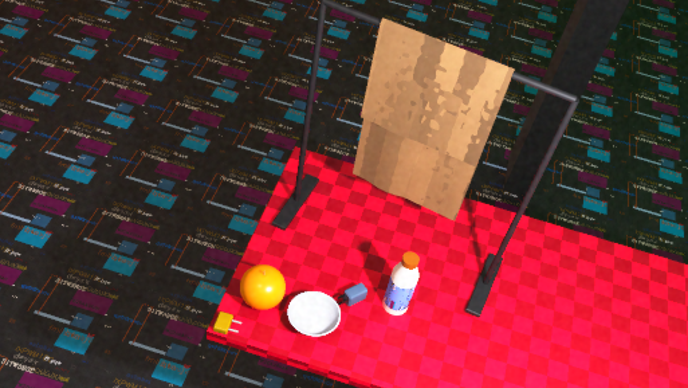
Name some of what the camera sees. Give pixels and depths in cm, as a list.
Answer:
- bottle [401,285]: 131.4 cm
- bowl [314,313]: 135.5 cm

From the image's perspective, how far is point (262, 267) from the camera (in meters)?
1.323

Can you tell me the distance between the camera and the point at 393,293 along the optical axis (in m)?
1.340

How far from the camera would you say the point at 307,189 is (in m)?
1.551

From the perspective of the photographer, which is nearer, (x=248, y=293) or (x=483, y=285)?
(x=248, y=293)

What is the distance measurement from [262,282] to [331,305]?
0.465ft

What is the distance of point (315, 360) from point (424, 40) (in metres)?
0.573

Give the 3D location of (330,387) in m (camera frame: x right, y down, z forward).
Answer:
(-0.039, 0.562, 2.128)

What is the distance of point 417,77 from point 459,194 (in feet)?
0.833

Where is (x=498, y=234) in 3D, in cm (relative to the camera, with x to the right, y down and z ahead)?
(32.6, 8.5, 155.9)

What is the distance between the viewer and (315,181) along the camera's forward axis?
157.0 cm

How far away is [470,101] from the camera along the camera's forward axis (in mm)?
1181

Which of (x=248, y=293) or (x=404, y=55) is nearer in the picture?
(x=404, y=55)

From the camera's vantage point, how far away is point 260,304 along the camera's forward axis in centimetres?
130.6

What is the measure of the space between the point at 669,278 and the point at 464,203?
455 millimetres

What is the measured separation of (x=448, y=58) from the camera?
115.0 centimetres

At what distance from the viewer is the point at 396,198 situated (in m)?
1.588

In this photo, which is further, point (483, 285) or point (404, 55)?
point (483, 285)
